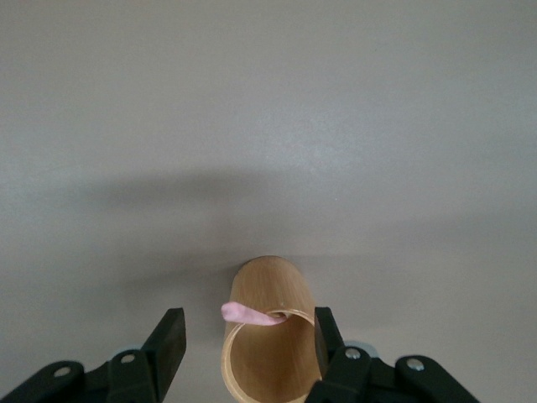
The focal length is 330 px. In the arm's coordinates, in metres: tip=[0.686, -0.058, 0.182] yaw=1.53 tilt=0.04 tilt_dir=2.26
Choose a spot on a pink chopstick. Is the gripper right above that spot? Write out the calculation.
Pink chopstick: pixel (244, 314)
Going straight down, the gripper lands at: (253, 243)
Error right in the image ~ -0.006 m
Error up in the image ~ -0.027 m
Image right, in the arm's axes = (cos(yaw), sin(yaw)) = (cos(1.53), sin(1.53)) = (0.041, 0.999)
Image up, in the arm's axes = (-sin(yaw), cos(yaw)) = (-0.999, 0.041)
Move = error right * image right + error up * image up = -0.006 * (0.041, 0.999) + (-0.027) * (-0.999, 0.041) = (0.027, -0.007) m
Target = tip + move = (0.686, -0.058) + (0.027, -0.007) = (0.713, -0.065) m
Length of the move = sqrt(0.027**2 + (-0.007)**2) = 0.028 m
Lined up (within 0.02 m)? 0.028 >= 0.02, so no
